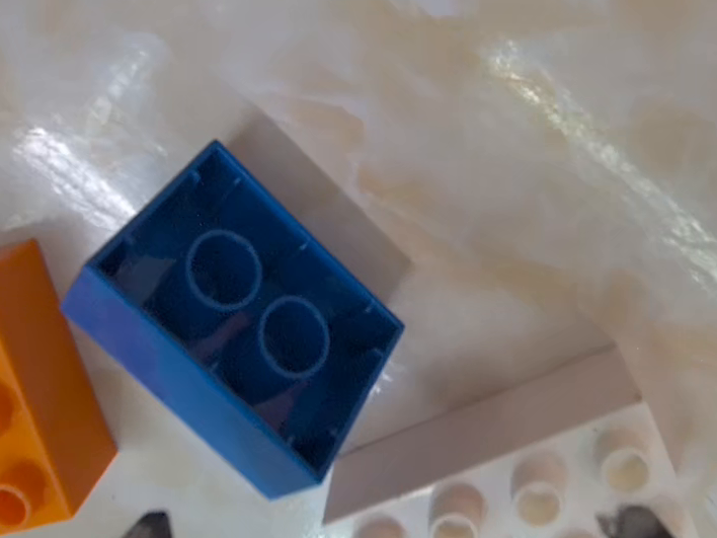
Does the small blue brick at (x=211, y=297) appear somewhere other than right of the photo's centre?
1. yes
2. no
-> 1
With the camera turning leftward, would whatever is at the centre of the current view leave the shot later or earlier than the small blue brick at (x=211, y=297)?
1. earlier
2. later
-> 1
